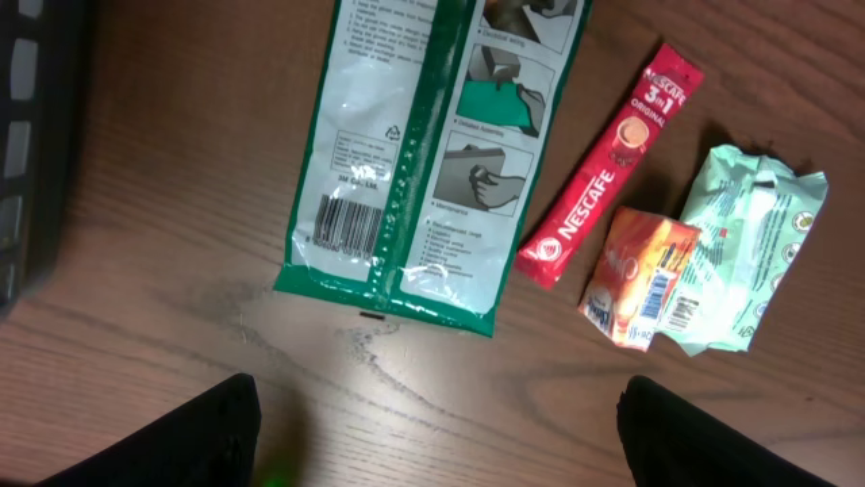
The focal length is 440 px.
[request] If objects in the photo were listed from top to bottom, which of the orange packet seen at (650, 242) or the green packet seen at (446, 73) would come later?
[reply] the orange packet
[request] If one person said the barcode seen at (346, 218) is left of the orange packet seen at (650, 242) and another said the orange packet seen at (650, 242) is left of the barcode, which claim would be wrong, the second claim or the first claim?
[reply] the second claim
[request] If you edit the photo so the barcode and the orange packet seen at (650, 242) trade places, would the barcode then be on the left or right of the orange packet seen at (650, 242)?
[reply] right
